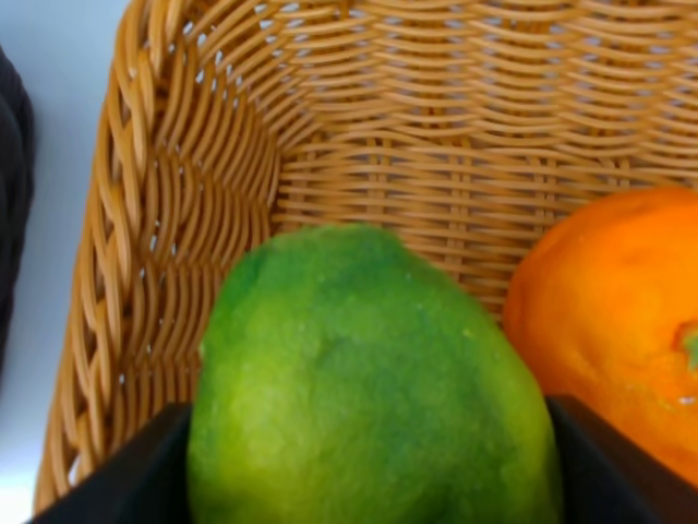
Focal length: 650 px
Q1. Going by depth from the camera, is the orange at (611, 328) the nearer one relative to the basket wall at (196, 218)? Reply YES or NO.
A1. YES

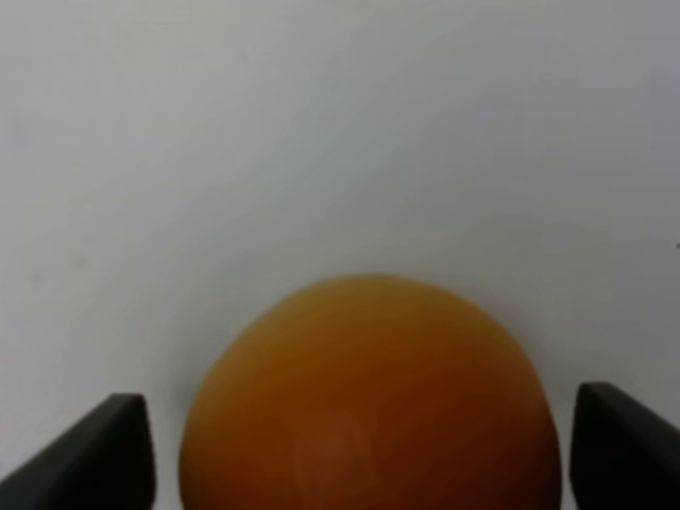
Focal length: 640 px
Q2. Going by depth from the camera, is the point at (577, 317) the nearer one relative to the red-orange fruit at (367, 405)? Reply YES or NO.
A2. NO

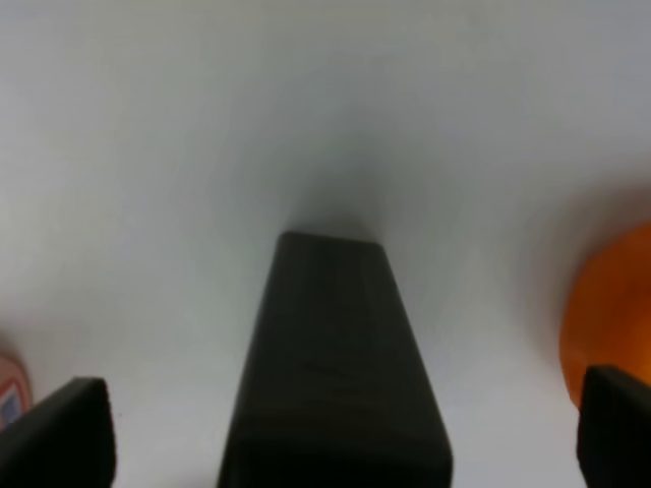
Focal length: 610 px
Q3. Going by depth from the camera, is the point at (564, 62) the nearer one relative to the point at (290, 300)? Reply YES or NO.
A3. NO

